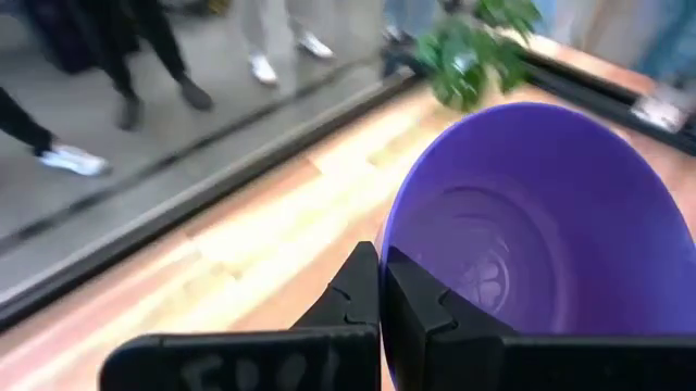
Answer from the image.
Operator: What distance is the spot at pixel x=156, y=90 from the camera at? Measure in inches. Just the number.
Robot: 79.2
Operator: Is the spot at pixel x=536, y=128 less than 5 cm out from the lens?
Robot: no
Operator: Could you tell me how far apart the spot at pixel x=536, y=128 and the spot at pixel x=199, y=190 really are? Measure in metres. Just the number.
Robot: 0.365
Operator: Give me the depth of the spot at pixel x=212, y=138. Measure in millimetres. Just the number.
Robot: 1764
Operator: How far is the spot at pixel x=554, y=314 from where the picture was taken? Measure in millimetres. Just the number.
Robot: 151
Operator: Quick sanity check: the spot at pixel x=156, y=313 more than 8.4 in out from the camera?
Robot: yes
